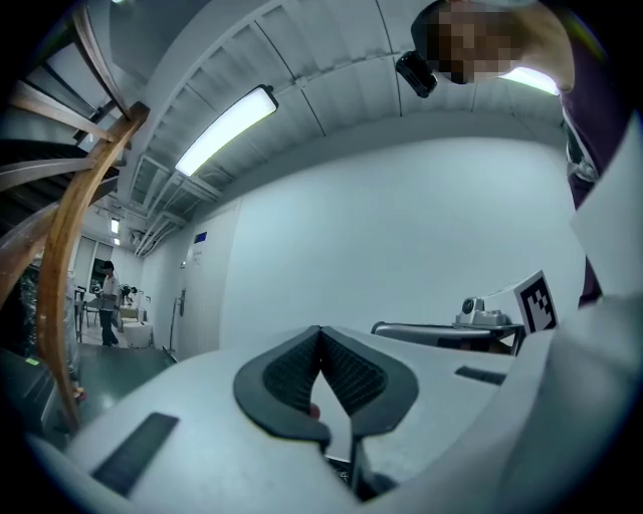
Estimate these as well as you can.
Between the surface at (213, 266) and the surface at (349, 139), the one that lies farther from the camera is the surface at (213, 266).
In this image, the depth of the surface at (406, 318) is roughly 622 mm.
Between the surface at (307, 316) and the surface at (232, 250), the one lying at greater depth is the surface at (232, 250).
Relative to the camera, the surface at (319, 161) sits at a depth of 1138 mm.
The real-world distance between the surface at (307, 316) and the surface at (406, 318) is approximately 511 mm.
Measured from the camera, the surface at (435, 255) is 644 mm away.
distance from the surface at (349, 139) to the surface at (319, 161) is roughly 330 mm
